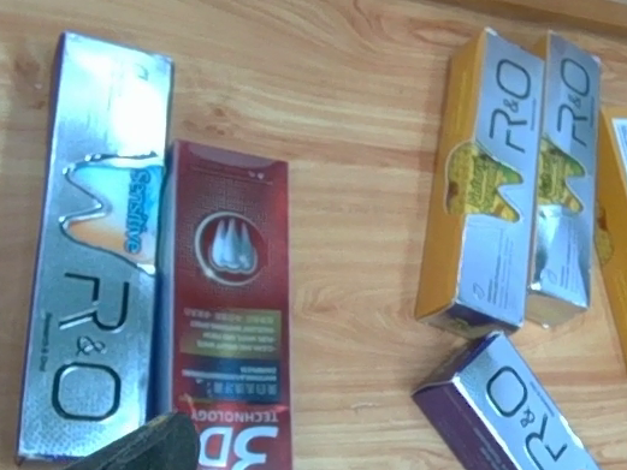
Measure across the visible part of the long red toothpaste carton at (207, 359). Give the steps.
Physical size ≈ 5.7 cm
Endpoints: (157, 361), (288, 358)
Apparent size = √((288 - 157)² + (361 - 358)²) = 131 px
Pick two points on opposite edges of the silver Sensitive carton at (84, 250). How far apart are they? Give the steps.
Physical size ≈ 4.6 cm
Endpoints: (38, 246), (155, 257)
Apparent size = √((155 - 38)² + (257 - 246)²) = 118 px
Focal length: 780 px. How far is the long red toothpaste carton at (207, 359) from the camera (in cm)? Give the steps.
Distance = focal length · physical size / apparent size = 780 · 5.7 / 131 = 33.9 cm
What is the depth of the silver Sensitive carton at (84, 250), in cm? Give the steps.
Distance = focal length · physical size / apparent size = 780 · 4.6 / 118 = 30.4 cm
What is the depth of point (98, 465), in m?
0.111
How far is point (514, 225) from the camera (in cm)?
45.4
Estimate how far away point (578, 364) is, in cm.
51.1
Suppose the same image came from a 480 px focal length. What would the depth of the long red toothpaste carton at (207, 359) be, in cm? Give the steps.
Distance = focal length · physical size / apparent size = 480 · 5.7 / 131 = 20.9 cm
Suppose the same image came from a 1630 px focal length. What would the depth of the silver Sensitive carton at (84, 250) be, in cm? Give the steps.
Distance = focal length · physical size / apparent size = 1630 · 4.6 / 118 = 63.5 cm
